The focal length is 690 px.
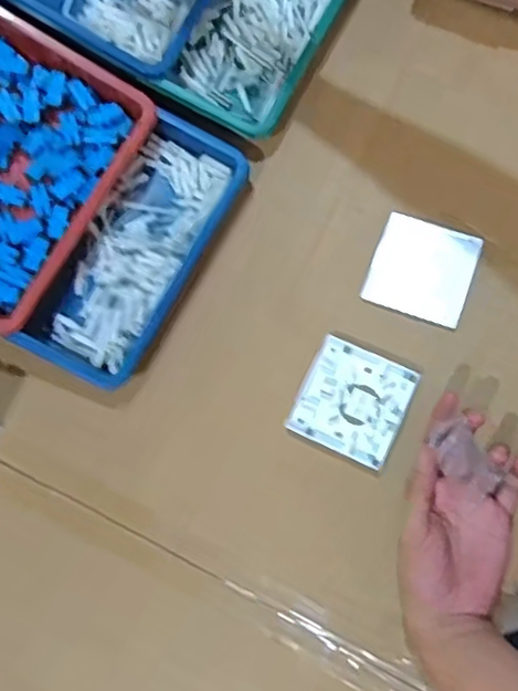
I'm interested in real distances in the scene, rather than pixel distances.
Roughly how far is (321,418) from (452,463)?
12.0 centimetres

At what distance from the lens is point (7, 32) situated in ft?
1.978

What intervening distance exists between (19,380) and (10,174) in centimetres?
18.1

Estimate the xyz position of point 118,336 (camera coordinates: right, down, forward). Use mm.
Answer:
(-117, -12, 621)

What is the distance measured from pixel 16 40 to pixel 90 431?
1.132ft

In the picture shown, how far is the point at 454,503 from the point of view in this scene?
20.80 inches

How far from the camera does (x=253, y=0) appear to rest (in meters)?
0.655

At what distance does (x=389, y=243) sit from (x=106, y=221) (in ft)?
0.842

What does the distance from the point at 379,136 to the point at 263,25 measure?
159 millimetres

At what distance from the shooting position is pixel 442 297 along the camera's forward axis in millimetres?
582

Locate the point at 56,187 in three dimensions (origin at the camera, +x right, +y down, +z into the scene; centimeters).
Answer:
(-17.2, -14.2, 62.2)

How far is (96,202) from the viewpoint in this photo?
2.038ft

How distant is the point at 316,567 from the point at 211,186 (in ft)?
1.132

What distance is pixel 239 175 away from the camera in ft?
2.070

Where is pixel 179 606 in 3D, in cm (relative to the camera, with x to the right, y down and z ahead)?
(-5.8, 20.4, 58.7)

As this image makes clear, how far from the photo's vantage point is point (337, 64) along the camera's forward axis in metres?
0.649

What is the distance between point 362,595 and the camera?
0.573 meters

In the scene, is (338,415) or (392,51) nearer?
(338,415)

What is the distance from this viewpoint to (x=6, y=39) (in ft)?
2.008
